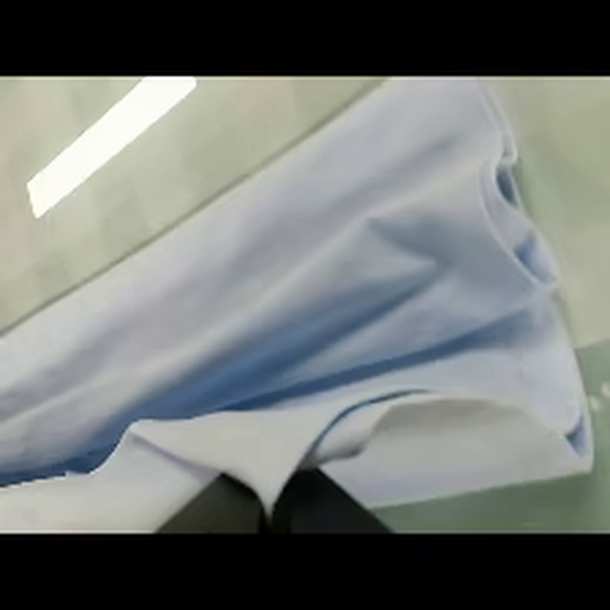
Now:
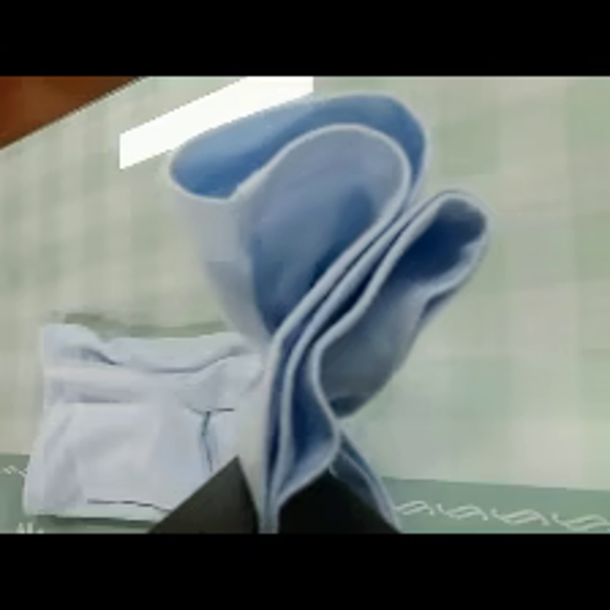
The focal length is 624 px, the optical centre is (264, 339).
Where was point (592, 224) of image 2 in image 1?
[320, 101]
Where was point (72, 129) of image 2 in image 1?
out of view
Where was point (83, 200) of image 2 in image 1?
out of view
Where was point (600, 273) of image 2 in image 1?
[343, 154]
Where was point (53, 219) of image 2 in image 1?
out of view
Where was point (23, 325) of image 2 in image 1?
out of view
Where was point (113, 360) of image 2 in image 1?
out of view
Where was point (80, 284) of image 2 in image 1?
out of view
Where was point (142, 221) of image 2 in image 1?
out of view
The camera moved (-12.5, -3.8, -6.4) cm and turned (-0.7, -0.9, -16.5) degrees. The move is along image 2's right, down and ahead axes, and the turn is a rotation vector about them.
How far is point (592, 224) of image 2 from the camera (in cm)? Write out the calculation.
In image 1: (320, 101)
Lens distortion: small
Without the rotation = (320, 101) rotated by (0.7, 0.9, 16.5) degrees = (397, 119)
Parallax in x = 397 − 592 = -195 px
Pixels from centre = 397 − 264 = 133 px
Depth = (focal length × move right − pixels from centre × move ahead) / parallax = (624 × (-12.5) − 133 × (-6.4)) / (-195) = (-7800 − (-851.2)) / (-195) = -6948.8 / (-195) = 35.6 cm
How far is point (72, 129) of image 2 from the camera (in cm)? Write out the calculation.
In image 1: out of view, so can't triangulate
Estimated depth ≈ 69.3 cm
